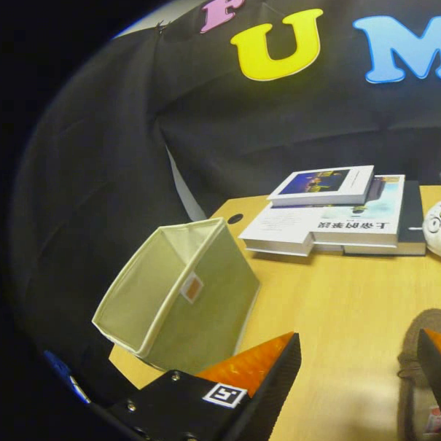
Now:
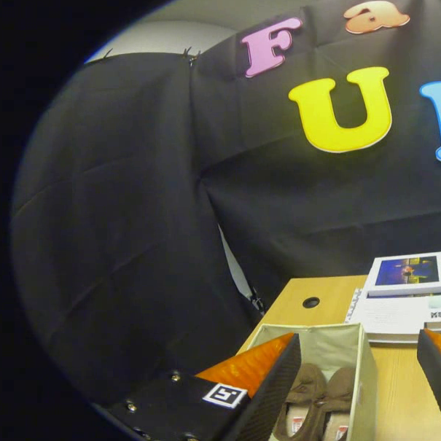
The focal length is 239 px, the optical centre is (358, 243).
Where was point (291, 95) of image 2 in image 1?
[232, 41]
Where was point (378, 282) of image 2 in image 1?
[283, 191]
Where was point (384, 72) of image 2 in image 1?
[318, 12]
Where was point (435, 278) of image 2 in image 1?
[336, 187]
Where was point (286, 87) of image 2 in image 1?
[230, 35]
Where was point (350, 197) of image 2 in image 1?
[280, 120]
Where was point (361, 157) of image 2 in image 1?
[292, 83]
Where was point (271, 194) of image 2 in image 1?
[213, 125]
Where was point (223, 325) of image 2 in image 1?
hidden
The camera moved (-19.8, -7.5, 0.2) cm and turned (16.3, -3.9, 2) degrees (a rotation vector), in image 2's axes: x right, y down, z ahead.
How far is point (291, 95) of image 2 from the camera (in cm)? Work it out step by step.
Same point in image 1: (232, 41)
Lens distortion: too large to triangulate
Estimated depth ≈ 66.5 cm
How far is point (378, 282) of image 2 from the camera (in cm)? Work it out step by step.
Same point in image 1: (283, 191)
Lens distortion: too large to triangulate
Estimated depth ≈ 57.5 cm
